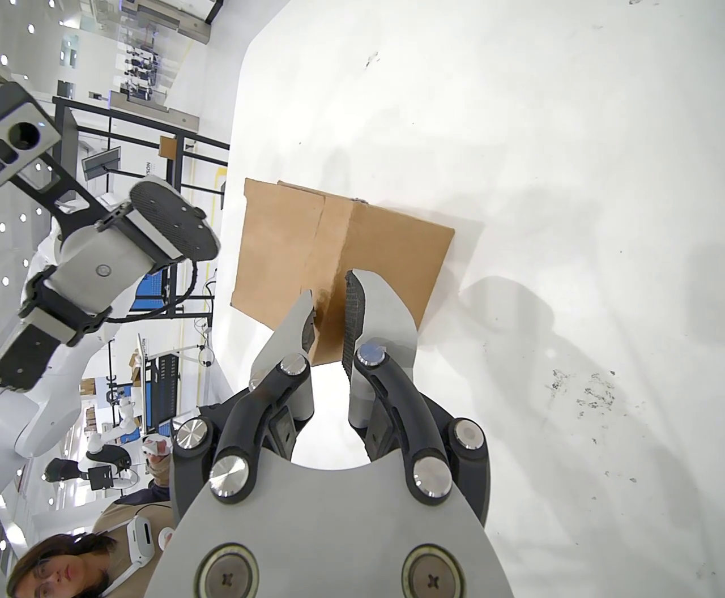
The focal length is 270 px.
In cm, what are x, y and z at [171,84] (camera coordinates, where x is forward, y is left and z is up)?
(355.0, 228.6, 284.8)

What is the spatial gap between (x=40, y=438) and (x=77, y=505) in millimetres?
5277

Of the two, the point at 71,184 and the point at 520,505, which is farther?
the point at 71,184

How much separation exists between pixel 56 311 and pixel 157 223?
0.084 m

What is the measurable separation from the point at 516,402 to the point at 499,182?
0.113 m

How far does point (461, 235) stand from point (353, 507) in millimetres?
143

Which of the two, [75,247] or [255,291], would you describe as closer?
[255,291]

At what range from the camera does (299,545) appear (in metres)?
0.049

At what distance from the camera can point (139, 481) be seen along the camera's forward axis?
6.493ft

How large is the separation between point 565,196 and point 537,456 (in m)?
0.122

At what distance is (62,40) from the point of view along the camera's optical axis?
2961 millimetres

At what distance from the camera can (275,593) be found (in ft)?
0.144

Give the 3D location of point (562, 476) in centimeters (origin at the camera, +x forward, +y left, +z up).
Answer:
(11.2, -10.1, -8.3)

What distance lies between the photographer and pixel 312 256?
13.2 cm

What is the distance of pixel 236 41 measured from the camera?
243.0 cm

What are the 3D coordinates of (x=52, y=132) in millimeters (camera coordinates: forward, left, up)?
(164, 186, 105)

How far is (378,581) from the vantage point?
45 millimetres

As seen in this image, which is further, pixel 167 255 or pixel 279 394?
pixel 167 255

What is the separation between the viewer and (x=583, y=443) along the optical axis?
0.107m

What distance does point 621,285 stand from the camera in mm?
98

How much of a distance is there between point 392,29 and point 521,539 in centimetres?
33.5

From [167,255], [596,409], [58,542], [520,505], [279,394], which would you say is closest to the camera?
[279,394]

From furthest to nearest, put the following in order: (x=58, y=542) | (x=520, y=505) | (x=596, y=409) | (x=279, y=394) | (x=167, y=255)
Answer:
(x=58, y=542), (x=167, y=255), (x=520, y=505), (x=596, y=409), (x=279, y=394)
